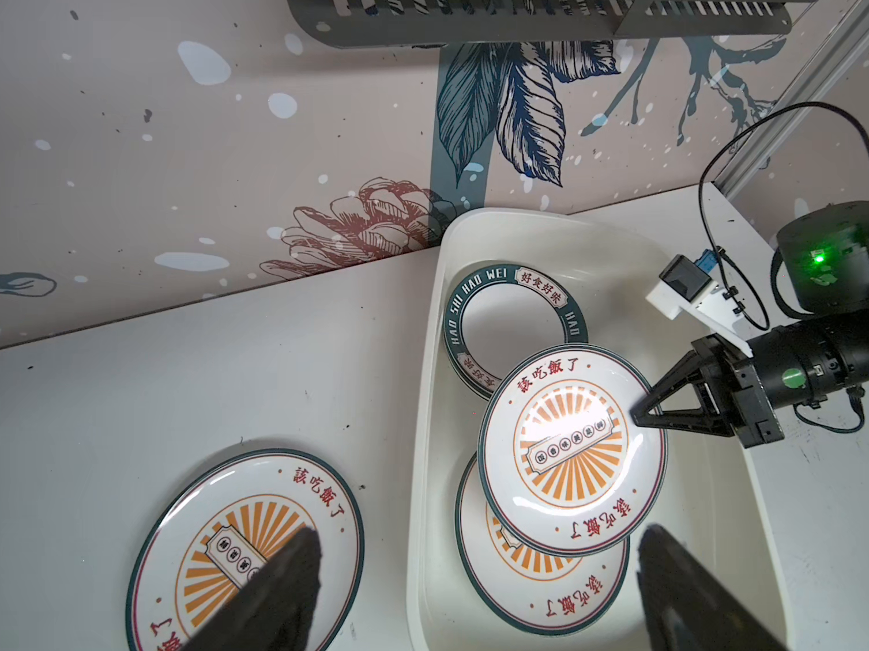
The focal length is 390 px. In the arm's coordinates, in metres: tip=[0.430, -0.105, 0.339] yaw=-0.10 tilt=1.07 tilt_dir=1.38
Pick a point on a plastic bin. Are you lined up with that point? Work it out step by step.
Plastic bin: at (706, 524)
Spot straight below the gripper: (418, 588)
Error right in the image ≈ 0.298 m
Error up in the image ≈ 0.053 m
Image right, in the arm's axes = (cos(yaw), sin(yaw)) = (cos(-0.10), sin(-0.10)) = (0.995, -0.100)
Image up, in the arm's axes = (-sin(yaw), cos(yaw)) = (0.100, 0.995)
Move = error right × image right + error up × image up = 0.298 × (0.995, -0.100) + 0.053 × (0.100, 0.995) = (0.302, 0.023) m
Target = tip + move = (0.430, -0.105) + (0.302, 0.023) = (0.732, -0.082) m
Length of the move = √(0.302² + 0.023²) = 0.303 m
Lined up (within 0.02 m)? 0.303 ≥ 0.02, so no
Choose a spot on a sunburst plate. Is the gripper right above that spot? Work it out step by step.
Sunburst plate: at (571, 449)
Spot straight below the gripper: (418, 588)
Error right in the image ≈ 0.135 m
Error up in the image ≈ 0.103 m
Image right, in the arm's axes = (cos(yaw), sin(yaw)) = (cos(-0.10), sin(-0.10)) = (0.995, -0.100)
Image up, in the arm's axes = (-sin(yaw), cos(yaw)) = (0.100, 0.995)
Move = error right × image right + error up × image up = 0.135 × (0.995, -0.100) + 0.103 × (0.100, 0.995) = (0.145, 0.089) m
Target = tip + move = (0.430, -0.105) + (0.145, 0.089) = (0.575, -0.016) m
Length of the move = √(0.145² + 0.089²) = 0.170 m
Lined up (within 0.02 m)? 0.170 ≥ 0.02, so no
